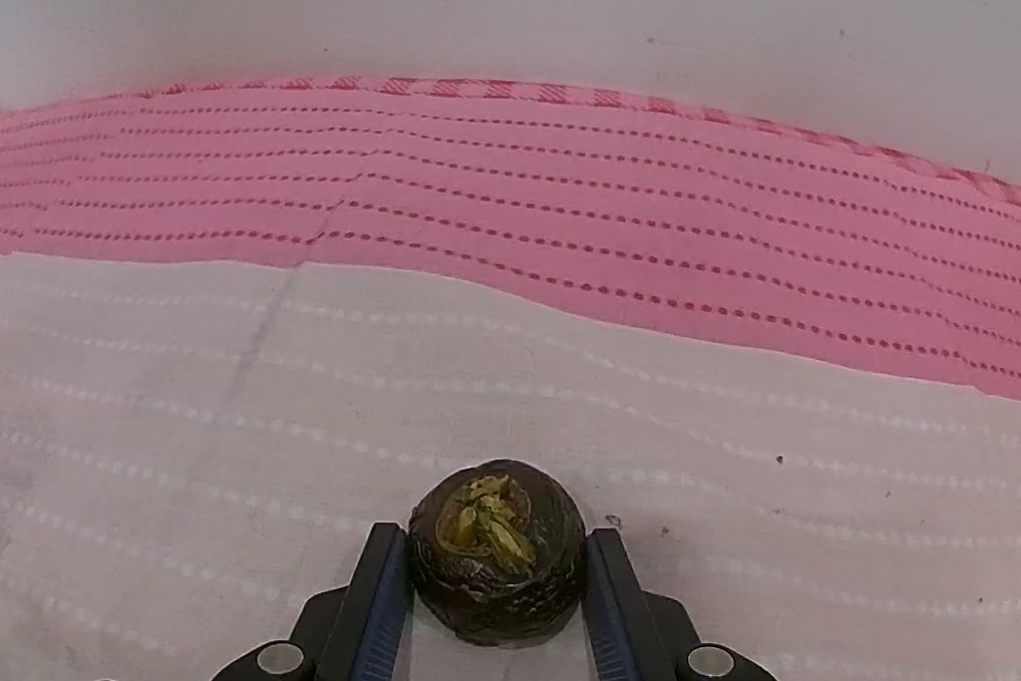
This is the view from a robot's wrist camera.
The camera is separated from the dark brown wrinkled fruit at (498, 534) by 0.109 m.
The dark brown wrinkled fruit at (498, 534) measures 0.033 m across.
